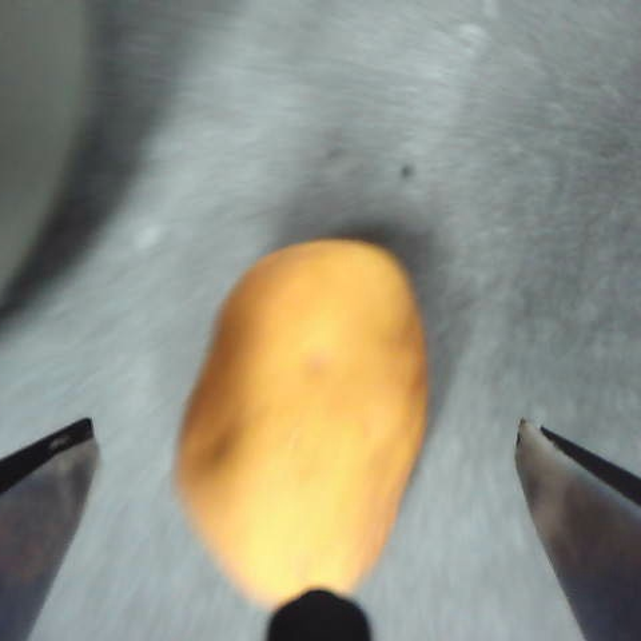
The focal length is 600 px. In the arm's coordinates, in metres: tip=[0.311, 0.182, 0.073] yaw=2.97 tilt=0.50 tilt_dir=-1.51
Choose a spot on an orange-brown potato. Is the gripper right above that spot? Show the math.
Orange-brown potato: at (306, 407)
Spot straight below the gripper: (309, 434)
Offset right in the picture ≈ 0.000 m
Offset up in the picture ≈ 0.006 m
Picture right, in the arm's axes = (cos(yaw), sin(yaw)) = (cos(2.97), sin(2.97)) = (-0.985, 0.171)
Picture up, in the arm's axes = (-sin(yaw), cos(yaw)) = (-0.171, -0.985)
Move = offset right * picture right + offset up * picture up = 0.000 * (-0.985, 0.171) + 0.006 * (-0.171, -0.985) = (-0.001, -0.006) m
New position = tip + move = (0.311, 0.182) + (-0.001, -0.006) = (0.310, 0.176) m
Distance to move = sqrt((-0.001)^2 + (-0.006)^2) = 0.006 m
Lined up (within 0.02 m)? 0.006 < 0.02, so yes
